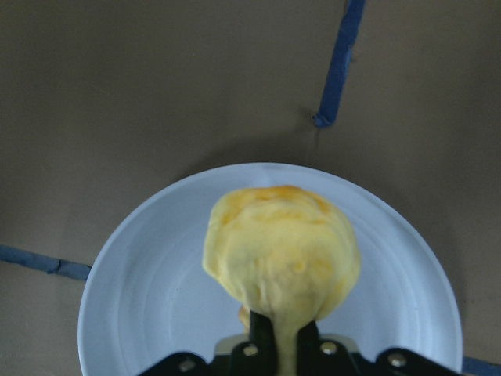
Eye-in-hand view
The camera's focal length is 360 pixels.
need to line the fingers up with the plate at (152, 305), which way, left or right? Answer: Left.
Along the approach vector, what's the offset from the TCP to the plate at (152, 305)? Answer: 5.2 centimeters.
